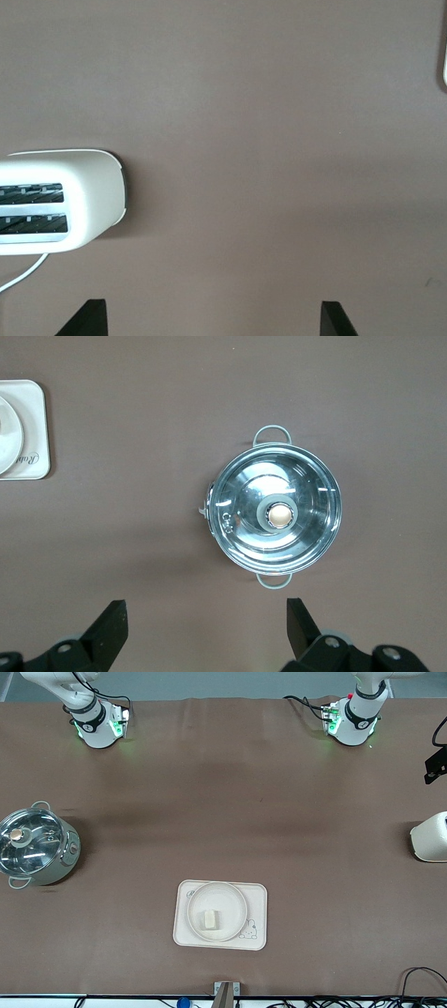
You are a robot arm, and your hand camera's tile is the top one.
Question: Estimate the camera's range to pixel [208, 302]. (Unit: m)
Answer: 0.662

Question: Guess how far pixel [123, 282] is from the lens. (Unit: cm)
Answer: 66.6

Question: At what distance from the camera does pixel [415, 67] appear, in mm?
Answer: 590

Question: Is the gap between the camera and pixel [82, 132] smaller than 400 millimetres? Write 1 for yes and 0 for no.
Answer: 0

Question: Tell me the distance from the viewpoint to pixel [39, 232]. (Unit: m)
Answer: 0.540

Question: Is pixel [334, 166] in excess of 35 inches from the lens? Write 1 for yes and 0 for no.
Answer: 0

